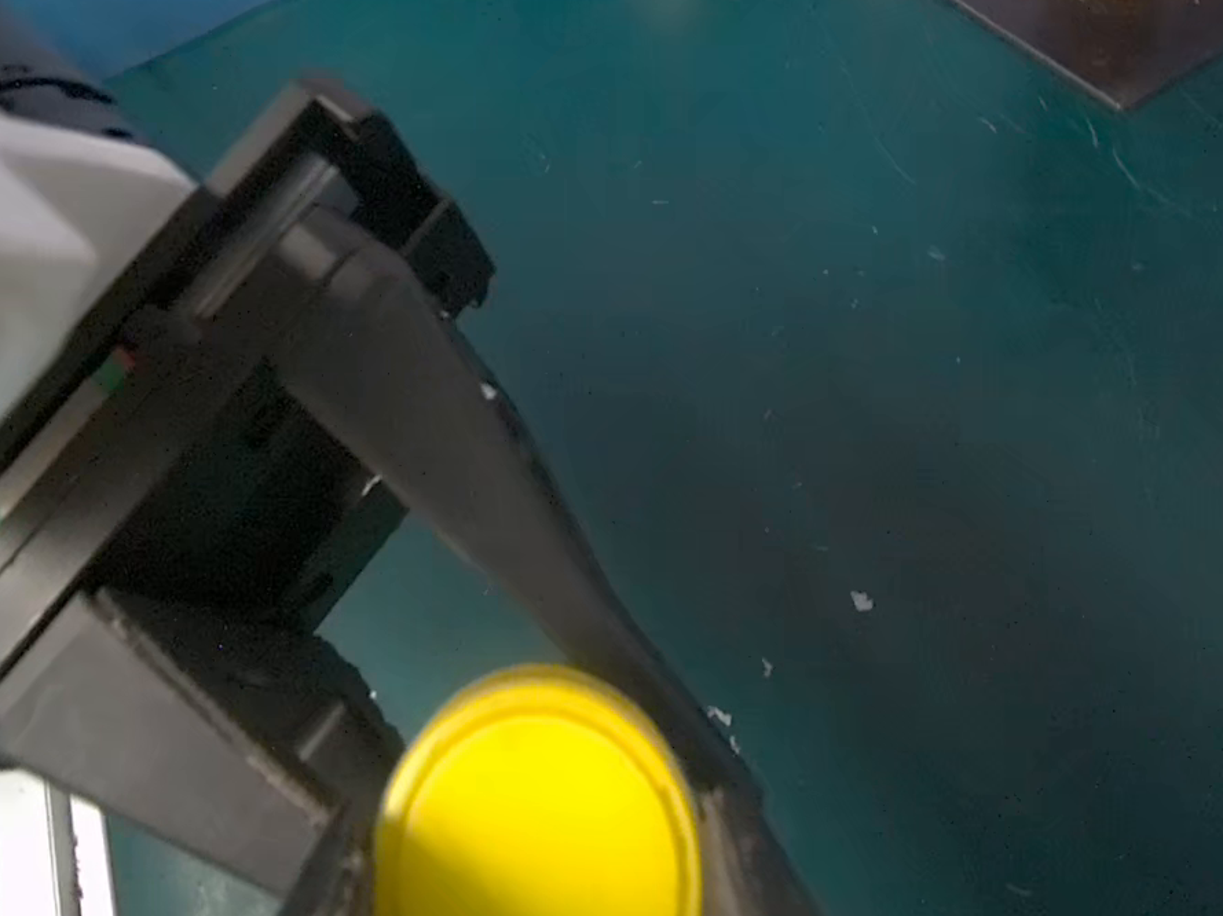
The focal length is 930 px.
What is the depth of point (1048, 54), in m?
0.43
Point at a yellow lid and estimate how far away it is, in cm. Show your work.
Pixel: (534, 842)
Edges: (374, 879), (699, 879)
Size in the image = 699 - 374 = 325 px
Physical size: about 2.9 cm
Depth = focal length * physical size / size in the image = 930 * 2.9 / 325 = 8.3 cm
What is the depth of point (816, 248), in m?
0.40
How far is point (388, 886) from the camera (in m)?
0.08
